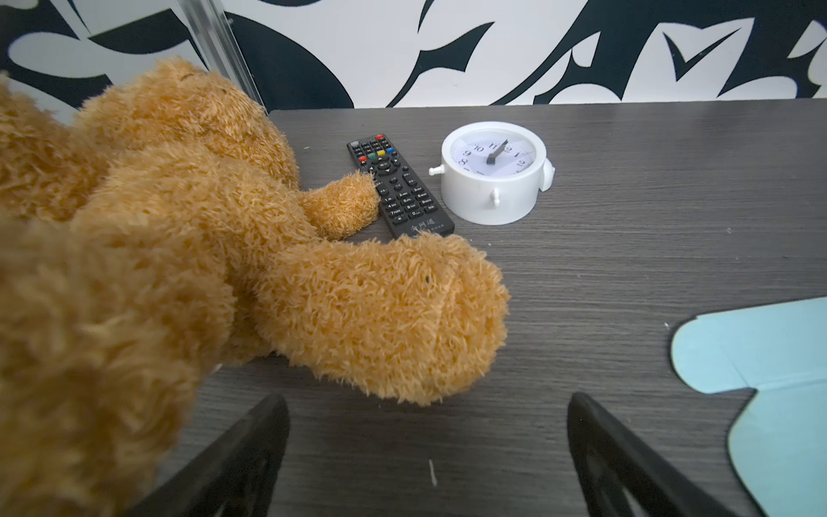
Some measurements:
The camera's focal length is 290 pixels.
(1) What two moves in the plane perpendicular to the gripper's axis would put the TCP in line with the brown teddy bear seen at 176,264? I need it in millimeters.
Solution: To center the brown teddy bear seen at 176,264 on the tool axis, the gripper moves 77 millimeters to the left and 42 millimeters up.
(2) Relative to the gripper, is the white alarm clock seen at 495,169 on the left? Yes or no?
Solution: no
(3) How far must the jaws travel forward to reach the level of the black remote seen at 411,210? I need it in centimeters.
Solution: Roughly 15.7 centimeters.
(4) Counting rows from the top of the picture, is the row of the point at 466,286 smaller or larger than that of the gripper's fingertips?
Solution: The row number is smaller for the point at 466,286.
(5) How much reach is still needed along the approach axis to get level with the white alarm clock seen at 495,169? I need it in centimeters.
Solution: Roughly 17.8 centimeters ahead of the tips.
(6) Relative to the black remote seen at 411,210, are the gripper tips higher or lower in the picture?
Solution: In the picture, the gripper tips appear lower than the black remote seen at 411,210.
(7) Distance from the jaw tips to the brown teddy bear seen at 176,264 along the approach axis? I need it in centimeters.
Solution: The brown teddy bear seen at 176,264 is 1.8 centimeters ahead.
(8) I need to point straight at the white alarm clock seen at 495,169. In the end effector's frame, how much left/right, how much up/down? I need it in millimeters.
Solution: Aligning the claw with the white alarm clock seen at 495,169 in the gripper's own frame takes 62 millimeters to the right and 34 millimeters up.
